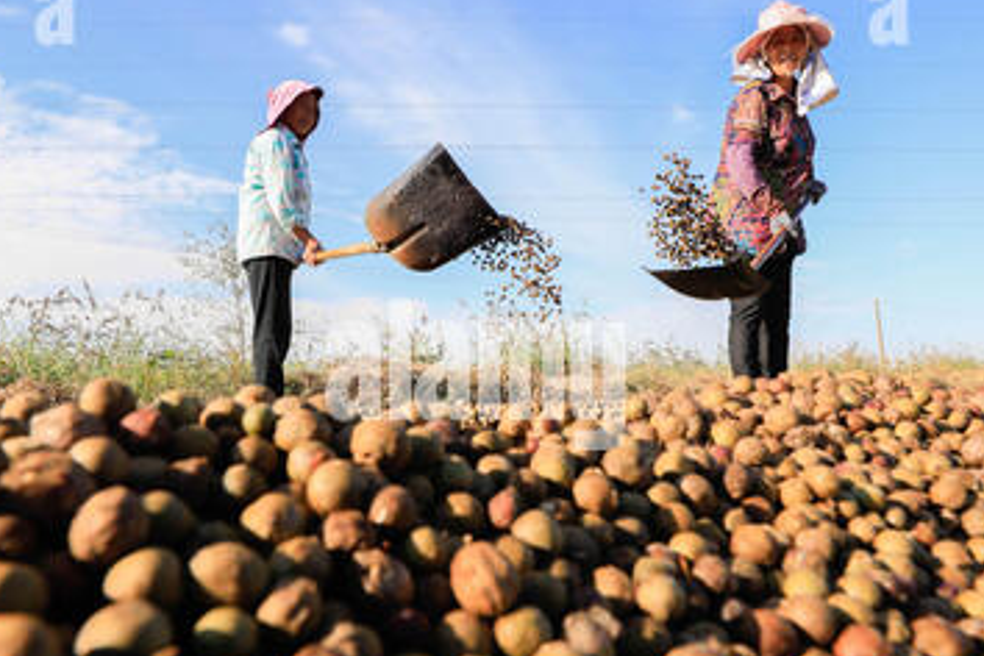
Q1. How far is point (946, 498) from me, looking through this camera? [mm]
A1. Estimated at 2146 mm.

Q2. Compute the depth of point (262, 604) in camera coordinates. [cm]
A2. About 138.2 cm.

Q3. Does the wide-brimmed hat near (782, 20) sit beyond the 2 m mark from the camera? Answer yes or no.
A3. yes

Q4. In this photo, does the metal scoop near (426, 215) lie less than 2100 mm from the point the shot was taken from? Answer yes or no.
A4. no

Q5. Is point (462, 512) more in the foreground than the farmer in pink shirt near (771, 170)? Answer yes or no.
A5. yes

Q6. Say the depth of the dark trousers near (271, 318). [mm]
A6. The dark trousers near (271, 318) sits about 3307 mm away.

